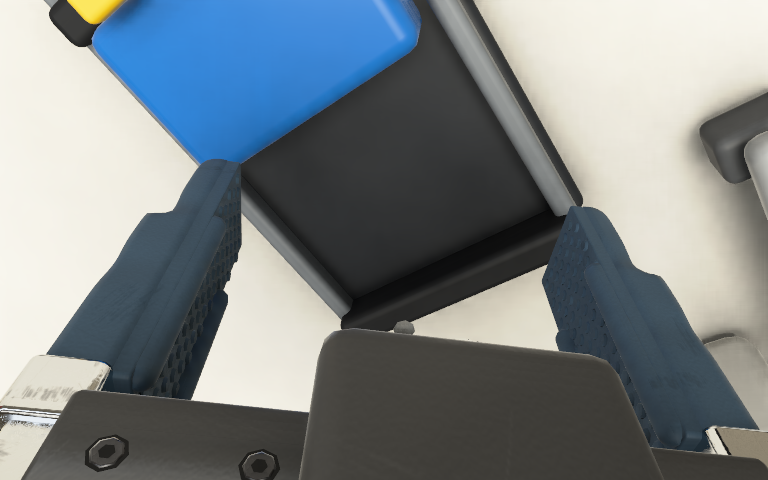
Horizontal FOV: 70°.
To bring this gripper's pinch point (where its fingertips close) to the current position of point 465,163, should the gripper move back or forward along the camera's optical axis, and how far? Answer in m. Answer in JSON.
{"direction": "forward", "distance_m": 0.052}

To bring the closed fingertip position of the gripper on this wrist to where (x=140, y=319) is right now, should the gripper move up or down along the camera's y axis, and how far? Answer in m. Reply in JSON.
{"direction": "down", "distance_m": 0.018}

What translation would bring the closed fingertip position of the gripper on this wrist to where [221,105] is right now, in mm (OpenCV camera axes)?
(-57, -39, 18)

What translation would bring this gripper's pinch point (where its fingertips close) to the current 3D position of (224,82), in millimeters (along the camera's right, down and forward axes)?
(-55, -45, 14)

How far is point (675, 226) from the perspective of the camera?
0.737 ft

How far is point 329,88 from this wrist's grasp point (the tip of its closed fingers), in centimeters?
4.9

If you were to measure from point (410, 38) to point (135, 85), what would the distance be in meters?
0.089

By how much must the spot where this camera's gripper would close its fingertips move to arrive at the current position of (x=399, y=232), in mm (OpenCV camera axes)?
(2, 1, 73)

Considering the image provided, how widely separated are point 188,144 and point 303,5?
0.063 m

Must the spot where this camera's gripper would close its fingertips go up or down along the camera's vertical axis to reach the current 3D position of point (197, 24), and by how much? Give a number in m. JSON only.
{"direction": "up", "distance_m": 0.060}

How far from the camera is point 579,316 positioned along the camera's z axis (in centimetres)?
13.8

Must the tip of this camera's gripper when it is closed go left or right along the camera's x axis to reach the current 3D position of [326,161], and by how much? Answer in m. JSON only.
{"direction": "left", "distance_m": 0.028}

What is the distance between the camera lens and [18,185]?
24.9 centimetres

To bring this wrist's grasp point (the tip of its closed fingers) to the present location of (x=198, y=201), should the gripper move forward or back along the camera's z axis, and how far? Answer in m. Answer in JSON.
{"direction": "back", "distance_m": 0.030}

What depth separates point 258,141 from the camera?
18.3cm

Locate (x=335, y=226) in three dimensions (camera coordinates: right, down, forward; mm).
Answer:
(-21, -6, 233)

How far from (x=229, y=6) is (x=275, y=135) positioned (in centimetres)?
4.1

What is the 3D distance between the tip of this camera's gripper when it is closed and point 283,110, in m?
0.055

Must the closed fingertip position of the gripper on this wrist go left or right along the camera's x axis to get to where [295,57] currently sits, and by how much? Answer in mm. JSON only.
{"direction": "left", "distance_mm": 32}

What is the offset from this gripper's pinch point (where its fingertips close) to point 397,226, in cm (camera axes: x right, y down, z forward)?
(0.1, -0.1, 7.2)
